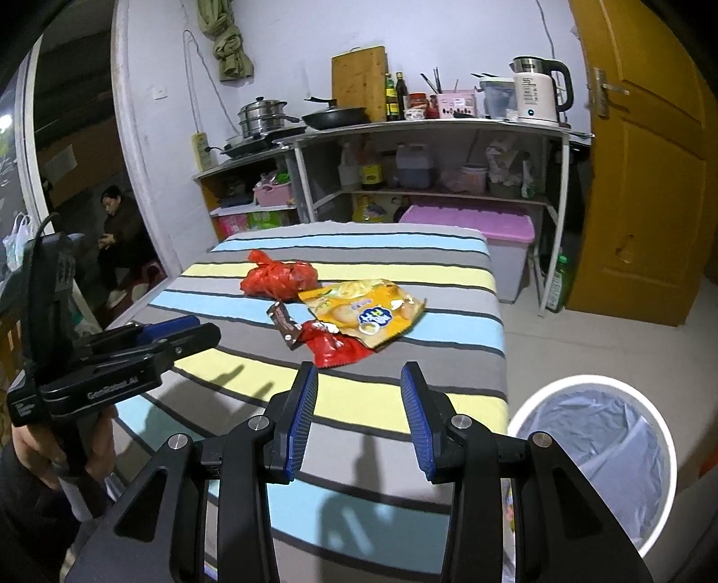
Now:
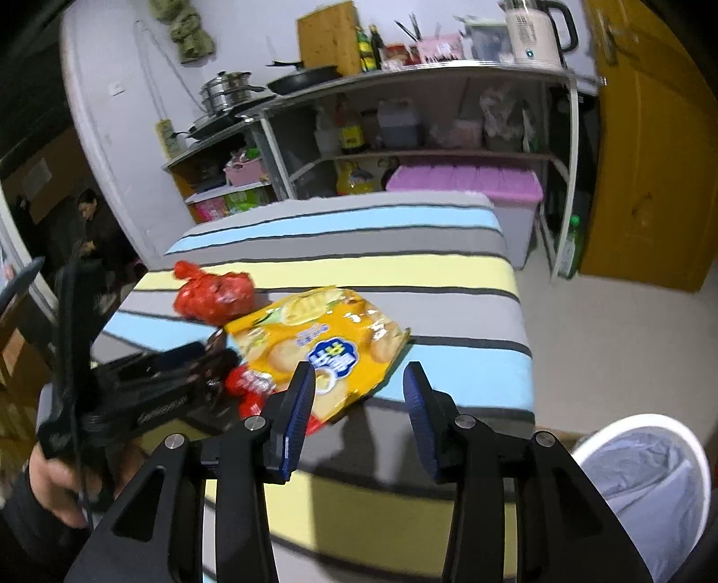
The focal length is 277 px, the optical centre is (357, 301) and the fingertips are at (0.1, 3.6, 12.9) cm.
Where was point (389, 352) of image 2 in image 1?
[412, 314]
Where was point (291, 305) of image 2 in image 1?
[345, 286]
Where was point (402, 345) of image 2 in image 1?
[420, 311]
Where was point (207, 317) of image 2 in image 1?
[277, 291]
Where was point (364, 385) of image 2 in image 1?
[397, 331]
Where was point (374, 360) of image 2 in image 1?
[402, 318]
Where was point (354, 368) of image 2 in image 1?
[390, 322]
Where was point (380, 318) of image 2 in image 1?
[407, 295]
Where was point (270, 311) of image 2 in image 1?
[330, 289]
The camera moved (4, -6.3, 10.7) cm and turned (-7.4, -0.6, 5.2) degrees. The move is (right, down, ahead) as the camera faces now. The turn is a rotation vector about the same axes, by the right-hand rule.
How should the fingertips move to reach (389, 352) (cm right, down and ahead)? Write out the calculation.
Same point in image 1: (412, 314)
Lens distortion: small
Corrected for the turn = (412, 314) rotated by (7.4, 0.6, -5.2) degrees = (415, 273)
Shift in y = 273 − 352 = -79 px
Pixels from centre = 273 − 301 = -28 px
Depth = (focal length × move down − pixels from centre × move ahead) / shift = (277 × (-6.3) − (-28) × 10.7) / (-79) = (-1745.1 − (-299.6)) / (-79) = -1445.5 / (-79) = 18.3 cm
Right of the camera = (x − centre x) × depth / focal length = (389 − 357) × 18.3 / 277 = 2.1 cm
Down from the camera = (y − centre y) × depth / focal length = (352 − 301) × 18.3 / 277 = 3.4 cm
From the fingertips = (right, down, depth) − fingertips = (2.1, 3.4, 18.3) − (0.1, 3.6, 12.9) = (2.0, -0.2, 5.4) cm
Between the fingers? no
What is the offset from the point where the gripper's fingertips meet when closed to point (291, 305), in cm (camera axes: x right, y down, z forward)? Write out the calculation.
Same point in image 1: (345, 286)
Lens distortion: small
Corrected for the turn = (345, 286) rotated by (7.4, 0.6, -5.2) degrees = (345, 251)
Shift in x = 345 − 291 = 54 px
Pixels from centre = 345 − 357 = -12 px
Depth = (focal length × move right − pixels from centre × move ahead) / shift = (277 × 4 − (-12) × 10.7) / 54 = (1108 − (-128.4)) / 54 = 1236.4 / 54 = 22.9 cm
Right of the camera = (x − centre x) × depth / focal length = (291 − 357) × 22.9 / 277 = -5.5 cm
Down from the camera = (y − centre y) × depth / focal length = (305 − 301) × 22.9 / 277 = 0.3 cm
From the fingertips = (right, down, depth) − fingertips = (-5.5, 0.3, 22.9) − (0.1, 3.6, 12.9) = (-5.6, -3.3, 10.0) cm
Between the fingers? no
